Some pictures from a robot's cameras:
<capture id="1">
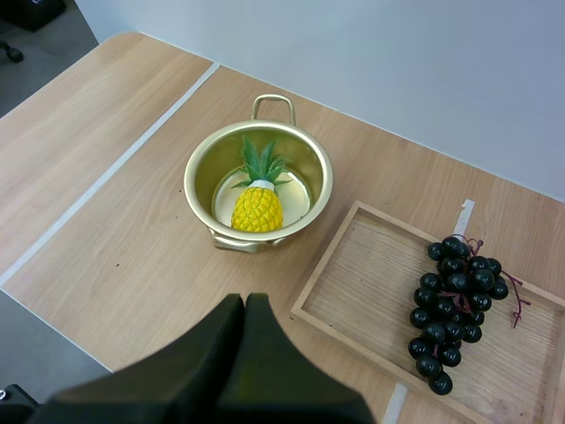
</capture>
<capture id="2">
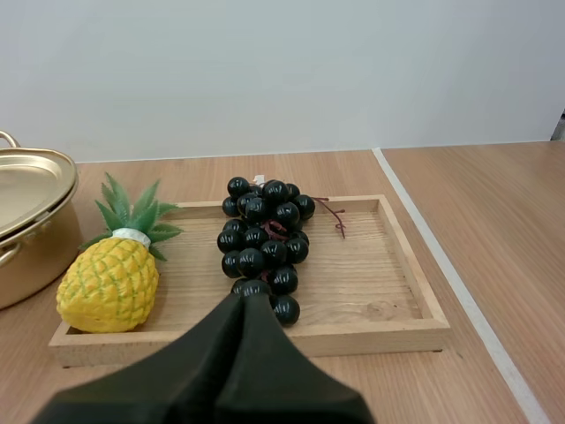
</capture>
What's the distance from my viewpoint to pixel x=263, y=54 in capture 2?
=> 0.406 m
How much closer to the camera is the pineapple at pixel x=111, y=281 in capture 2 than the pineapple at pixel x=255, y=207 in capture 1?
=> 0.167 m
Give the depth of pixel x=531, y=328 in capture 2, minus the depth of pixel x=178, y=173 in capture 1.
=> -0.230 m
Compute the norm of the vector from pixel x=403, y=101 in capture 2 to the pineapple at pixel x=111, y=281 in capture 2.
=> 0.403 m
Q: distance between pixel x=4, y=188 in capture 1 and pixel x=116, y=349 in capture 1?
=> 0.293 m
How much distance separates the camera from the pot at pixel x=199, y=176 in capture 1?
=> 0.400 m
